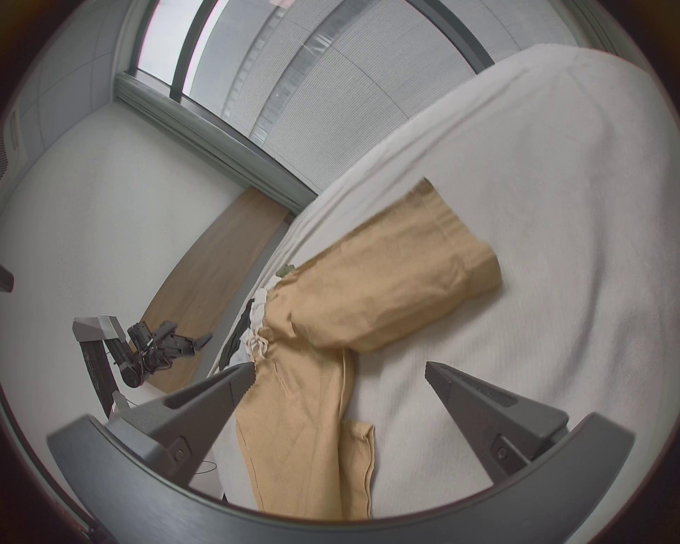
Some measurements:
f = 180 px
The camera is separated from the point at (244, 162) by 1116 mm.
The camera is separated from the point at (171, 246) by 888 mm.
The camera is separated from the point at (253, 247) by 1185 mm.
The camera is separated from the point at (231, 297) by 1000 mm.
